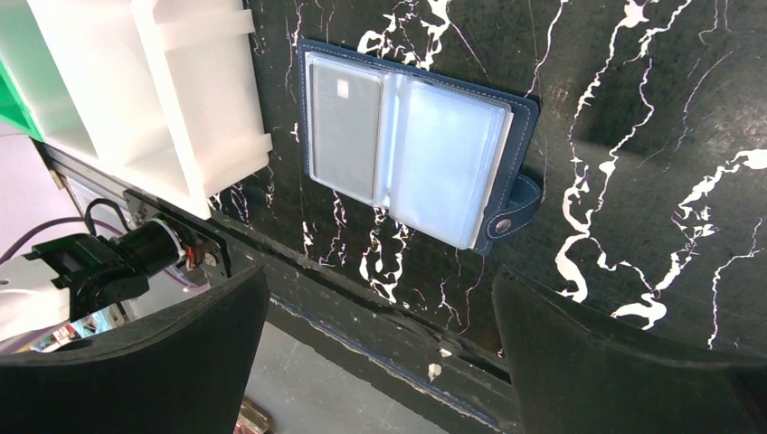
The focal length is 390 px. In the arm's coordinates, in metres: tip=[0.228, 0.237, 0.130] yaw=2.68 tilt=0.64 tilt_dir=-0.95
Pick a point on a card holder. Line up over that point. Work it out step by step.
Card holder: at (408, 133)
Going straight down, the gripper lands at: (479, 170)
Error right in the image ≈ -0.046 m
Error up in the image ≈ 0.013 m
Image right, in the arm's axes = (cos(yaw), sin(yaw)) = (cos(2.68), sin(2.68)) = (-0.895, 0.445)
Image up, in the arm's axes = (-sin(yaw), cos(yaw)) = (-0.445, -0.895)
Move = error right × image right + error up × image up = -0.046 × (-0.895, 0.445) + 0.013 × (-0.445, -0.895) = (0.035, -0.032) m
Target = tip + move = (0.228, 0.237) + (0.035, -0.032) = (0.263, 0.205) m
Distance to move = √(0.035² + (-0.032)²) = 0.047 m
Already lined up (within 0.02 m)? 0.047 ≥ 0.02, so no
